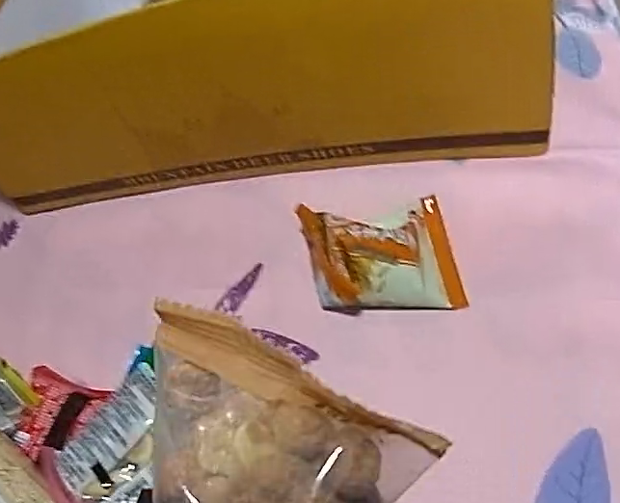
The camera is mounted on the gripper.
(1) Guess how far the surface at (x=333, y=365) is from the lens.
Solution: 25.7 centimeters.
(2) Is the surface at (x=608, y=45) nearer the camera than the surface at (x=174, y=457) is? Write 1 for yes and 0 for no.
Solution: 0
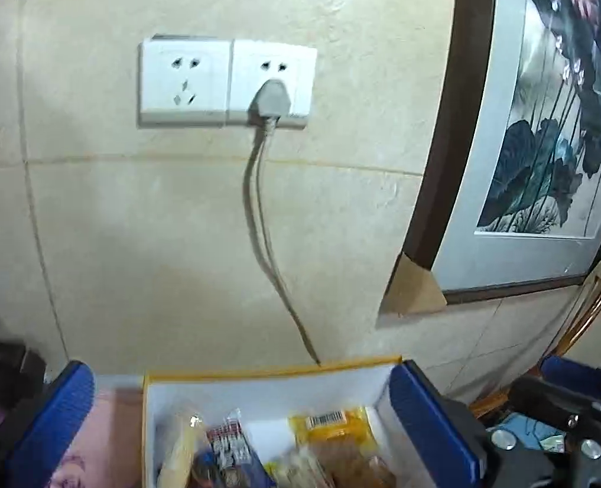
(3) Guess how far the surface at (x=27, y=283) is from the lens.
Solution: 35.9 centimeters.
(4) Is the surface at (x=65, y=79) nearer the camera than the surface at (x=406, y=353) is? Write 1 for yes and 0 for no.
Solution: 1
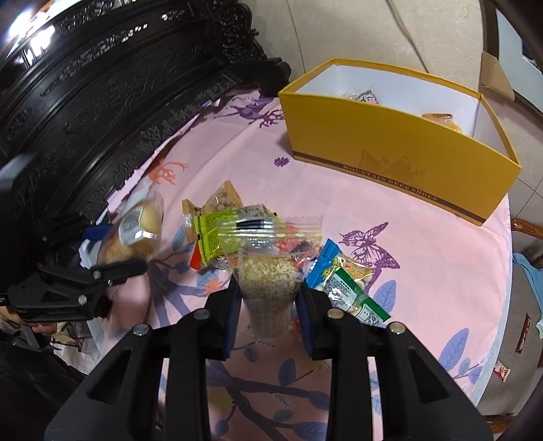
(5) Guess how far the surface at (x=266, y=149) is from the lens.
Solution: 37.4 centimeters.
(6) Is the surface at (x=167, y=324) nearer the camera than the surface at (x=247, y=202) is? Write 1 for yes and 0 for no.
Solution: 1
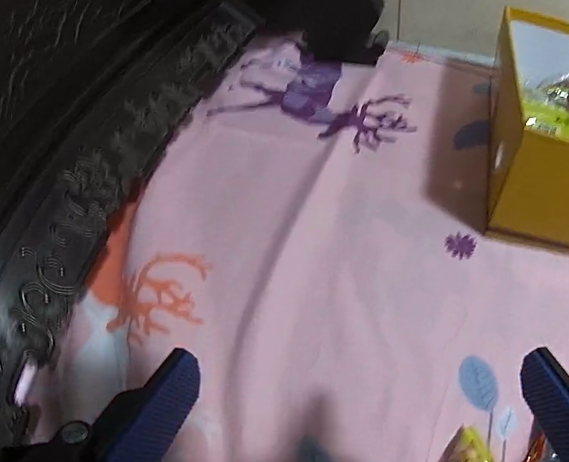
(7) Guess how far the surface at (x=196, y=274) is from the lens.
Solution: 32.4 centimeters.
(8) Is the surface at (x=542, y=84) nearer the camera than the surface at (x=542, y=452) is? Write 1 for yes and 0 for no.
Solution: 0
